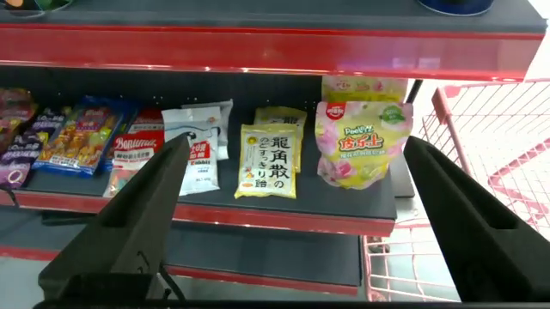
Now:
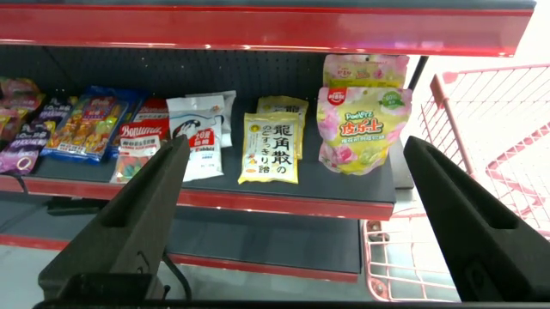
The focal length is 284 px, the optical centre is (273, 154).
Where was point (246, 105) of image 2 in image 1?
[243, 115]
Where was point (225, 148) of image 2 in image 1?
[221, 161]
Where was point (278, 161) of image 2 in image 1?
[276, 175]
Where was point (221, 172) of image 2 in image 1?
[217, 187]
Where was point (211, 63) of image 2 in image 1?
[208, 75]
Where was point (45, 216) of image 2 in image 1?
[40, 226]
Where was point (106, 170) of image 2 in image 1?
[99, 184]
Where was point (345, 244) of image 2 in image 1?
[345, 256]
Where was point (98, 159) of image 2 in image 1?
[91, 172]
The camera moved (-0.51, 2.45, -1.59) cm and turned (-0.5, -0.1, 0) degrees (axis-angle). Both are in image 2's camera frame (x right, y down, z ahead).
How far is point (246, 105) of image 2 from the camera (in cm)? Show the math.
Match in image 1: (243, 115)
Lens distortion: small
Corrected for the turn = (243, 115) rotated by (0.5, 0.1, 0) degrees = (243, 112)
Parallax in y = 112 - 105 = 7 px, too small to triangulate
Depth ≈ 76.8 cm
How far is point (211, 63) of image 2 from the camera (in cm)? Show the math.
Match in image 1: (208, 75)
Lens distortion: small
Corrected for the turn = (208, 75) rotated by (0.5, 0.1, 0) degrees = (208, 72)
Parallax in y = 72 - 63 = 9 px, too small to triangulate
Depth ≈ 70.2 cm
